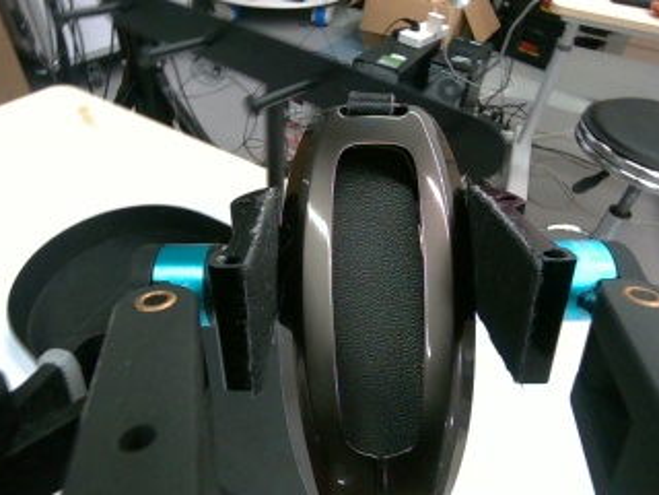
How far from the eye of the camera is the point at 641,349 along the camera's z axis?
6.0 cm

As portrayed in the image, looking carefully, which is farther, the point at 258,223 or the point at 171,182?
the point at 171,182

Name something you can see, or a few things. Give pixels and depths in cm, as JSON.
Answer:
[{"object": "glossy brown earcup", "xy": [375, 289], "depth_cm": 9.5}]

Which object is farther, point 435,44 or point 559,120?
point 559,120

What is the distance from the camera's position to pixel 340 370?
9.4 centimetres

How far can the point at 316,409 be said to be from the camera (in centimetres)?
9.3

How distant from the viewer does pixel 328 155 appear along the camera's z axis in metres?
0.099

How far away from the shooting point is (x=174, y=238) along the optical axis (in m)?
0.370

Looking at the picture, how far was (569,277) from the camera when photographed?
73 millimetres

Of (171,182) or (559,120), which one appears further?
(559,120)

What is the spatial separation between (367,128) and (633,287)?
0.199 feet

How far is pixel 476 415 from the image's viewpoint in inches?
11.29

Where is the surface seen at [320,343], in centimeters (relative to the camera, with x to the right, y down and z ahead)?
(-0.2, 2.0, 9.3)

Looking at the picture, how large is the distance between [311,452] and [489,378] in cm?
24.5

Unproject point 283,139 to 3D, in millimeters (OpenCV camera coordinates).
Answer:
(-27, -64, 264)

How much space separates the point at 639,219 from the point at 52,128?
1729mm

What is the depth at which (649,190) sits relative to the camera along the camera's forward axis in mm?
792

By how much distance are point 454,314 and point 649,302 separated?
0.035 metres
